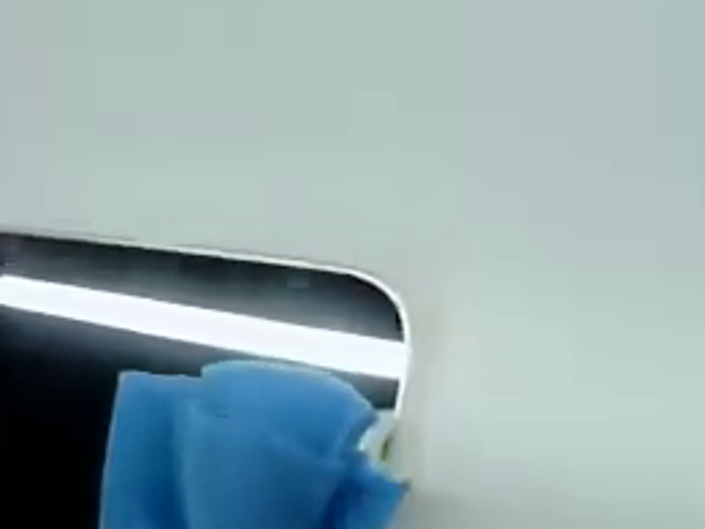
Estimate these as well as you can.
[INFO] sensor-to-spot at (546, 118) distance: 6.1 inches
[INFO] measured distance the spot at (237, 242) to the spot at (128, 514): 3.0 inches
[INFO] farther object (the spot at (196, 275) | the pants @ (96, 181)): not visible
